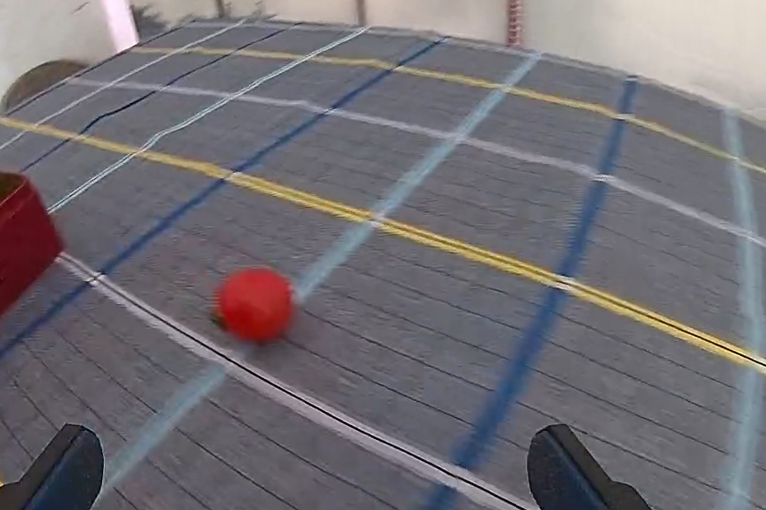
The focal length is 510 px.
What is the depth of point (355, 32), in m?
0.546
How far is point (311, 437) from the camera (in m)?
0.176
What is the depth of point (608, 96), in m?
0.363
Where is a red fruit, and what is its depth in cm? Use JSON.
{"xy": [256, 304], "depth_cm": 19.9}
